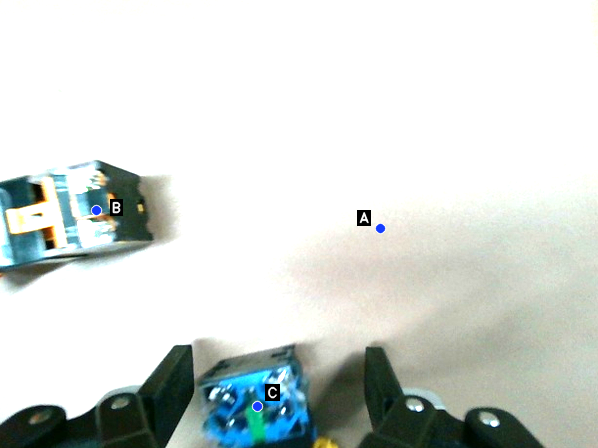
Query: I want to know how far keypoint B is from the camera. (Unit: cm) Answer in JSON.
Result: {"value_cm": 12.7}
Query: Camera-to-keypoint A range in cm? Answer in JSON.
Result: {"value_cm": 15.5}
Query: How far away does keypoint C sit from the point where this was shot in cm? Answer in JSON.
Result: {"value_cm": 12.7}
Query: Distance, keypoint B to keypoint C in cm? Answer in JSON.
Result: {"value_cm": 8.5}
